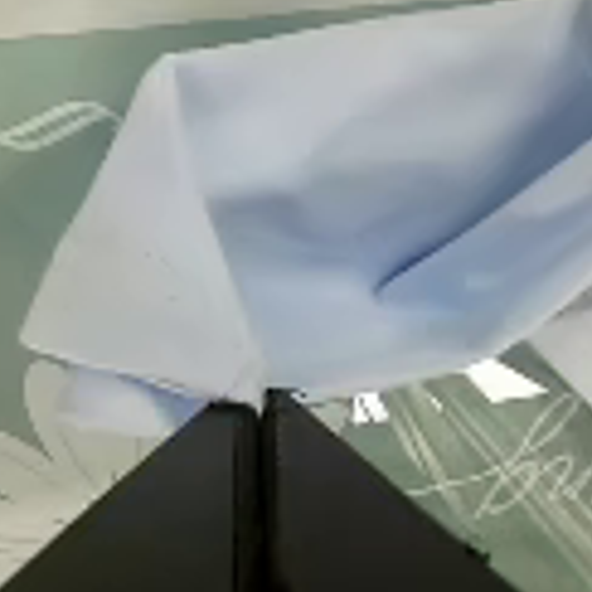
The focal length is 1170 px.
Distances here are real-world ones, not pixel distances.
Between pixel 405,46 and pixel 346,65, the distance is 1.4 cm.
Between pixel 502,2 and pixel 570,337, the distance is 9.6 cm.
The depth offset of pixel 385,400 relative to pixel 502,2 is 4.3 cm.
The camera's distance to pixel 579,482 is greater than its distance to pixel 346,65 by 9.0 cm.
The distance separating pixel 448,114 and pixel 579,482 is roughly 13.1 cm.
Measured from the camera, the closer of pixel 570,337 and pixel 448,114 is pixel 448,114.
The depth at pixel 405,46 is 25.0 cm.
